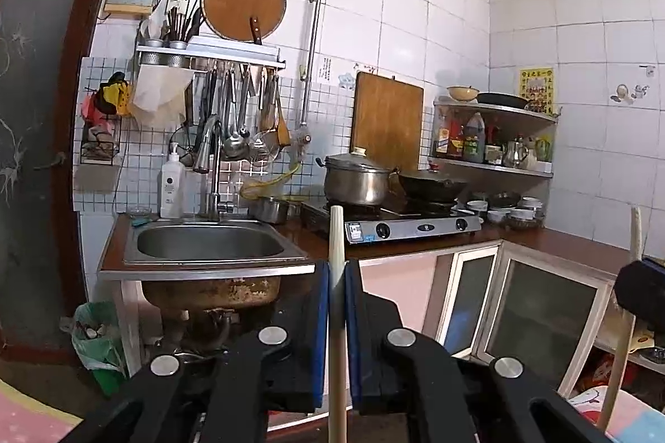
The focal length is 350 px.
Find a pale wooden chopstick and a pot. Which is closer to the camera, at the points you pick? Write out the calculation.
Pale wooden chopstick: at (336, 232), depth ≈ 13.1 cm
Pot: at (355, 179), depth ≈ 121.6 cm
Depths: 13.1 < 121.6
Answer: pale wooden chopstick
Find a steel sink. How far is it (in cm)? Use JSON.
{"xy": [207, 243], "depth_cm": 100.7}
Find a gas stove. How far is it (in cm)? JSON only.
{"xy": [414, 224], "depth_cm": 123.3}
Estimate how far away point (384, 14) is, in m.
1.635
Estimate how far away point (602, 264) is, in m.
1.092
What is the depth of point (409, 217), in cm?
127.7
